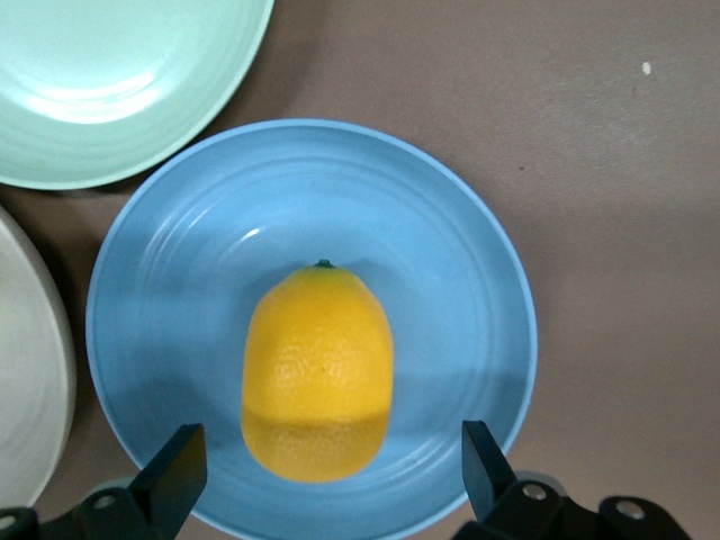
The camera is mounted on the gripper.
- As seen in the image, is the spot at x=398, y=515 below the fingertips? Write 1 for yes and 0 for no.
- 1
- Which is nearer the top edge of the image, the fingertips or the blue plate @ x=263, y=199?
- the blue plate @ x=263, y=199
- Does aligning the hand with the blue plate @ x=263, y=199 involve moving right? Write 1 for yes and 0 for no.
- 0
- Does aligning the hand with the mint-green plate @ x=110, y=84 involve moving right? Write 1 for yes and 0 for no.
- 0
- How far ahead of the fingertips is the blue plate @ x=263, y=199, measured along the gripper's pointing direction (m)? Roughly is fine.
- 0.04 m
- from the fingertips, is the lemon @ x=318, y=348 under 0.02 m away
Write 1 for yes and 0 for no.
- 0
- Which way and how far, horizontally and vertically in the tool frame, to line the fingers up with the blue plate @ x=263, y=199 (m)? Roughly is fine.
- 0.03 m to the left, 0.09 m up
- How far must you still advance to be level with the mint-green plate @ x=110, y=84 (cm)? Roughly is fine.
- 4 cm
